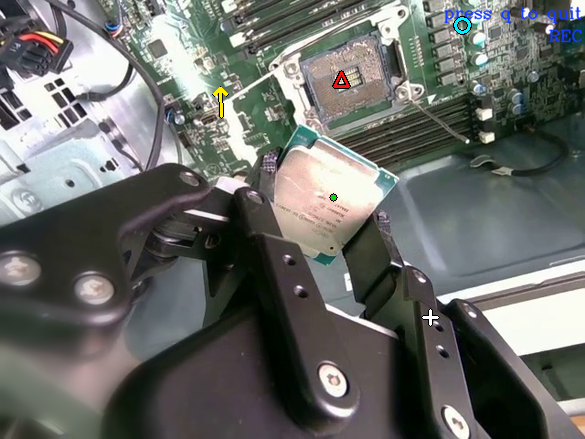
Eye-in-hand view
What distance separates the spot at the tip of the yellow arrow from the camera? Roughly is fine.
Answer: Around 28 centimeters.
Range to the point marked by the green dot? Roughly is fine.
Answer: It's 15 centimeters away.
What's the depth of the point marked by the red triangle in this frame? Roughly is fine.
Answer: The point marked by the red triangle sits about 27 centimeters away.
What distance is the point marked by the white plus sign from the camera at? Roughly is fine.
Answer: It's 10 centimeters away.
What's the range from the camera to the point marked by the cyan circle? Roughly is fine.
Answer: The point marked by the cyan circle sits about 25 centimeters away.
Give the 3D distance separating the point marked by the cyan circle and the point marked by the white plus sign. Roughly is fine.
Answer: Straight line: 23 centimeters.
